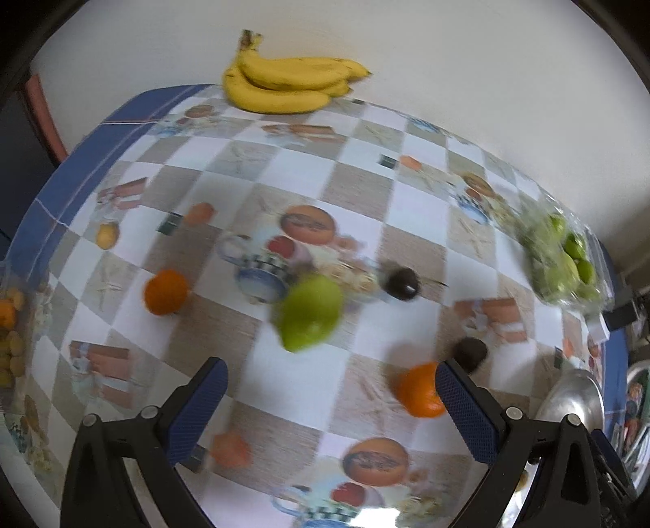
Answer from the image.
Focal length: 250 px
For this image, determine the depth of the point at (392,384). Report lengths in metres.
0.171 meters or so.
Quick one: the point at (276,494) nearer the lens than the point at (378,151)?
Yes.
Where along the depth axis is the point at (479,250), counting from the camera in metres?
I'd estimate 0.229 meters.
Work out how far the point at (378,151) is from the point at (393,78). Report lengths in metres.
The distance is about 0.166 meters.
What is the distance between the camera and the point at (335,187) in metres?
0.235 meters from the camera.
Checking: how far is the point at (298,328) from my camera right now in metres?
I'd say 0.149 meters.
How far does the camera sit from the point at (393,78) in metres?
0.281 meters.
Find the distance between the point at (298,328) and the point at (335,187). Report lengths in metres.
Estimated: 0.152 meters.
